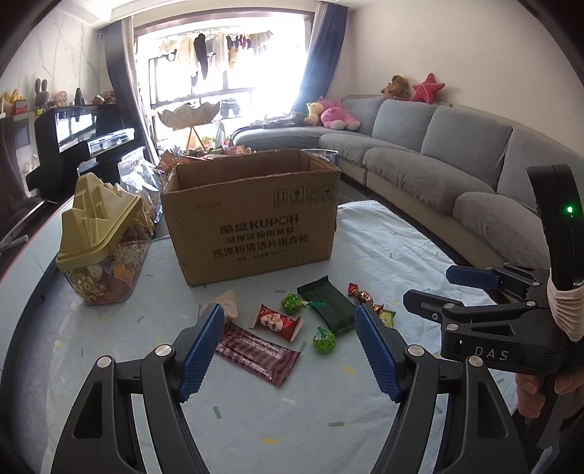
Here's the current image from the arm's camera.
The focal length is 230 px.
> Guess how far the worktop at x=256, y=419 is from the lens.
Maybe 16.3 centimeters.
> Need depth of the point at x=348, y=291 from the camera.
Close to 30.0 centimeters.
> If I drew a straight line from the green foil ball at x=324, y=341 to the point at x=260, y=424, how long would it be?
It comes to 10.7 centimeters.
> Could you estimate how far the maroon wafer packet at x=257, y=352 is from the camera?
Depth: 21.9 centimeters.
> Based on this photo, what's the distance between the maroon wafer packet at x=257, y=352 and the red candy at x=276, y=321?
It's about 4.1 centimeters.
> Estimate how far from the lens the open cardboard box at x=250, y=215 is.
Approximately 27.1 centimeters.
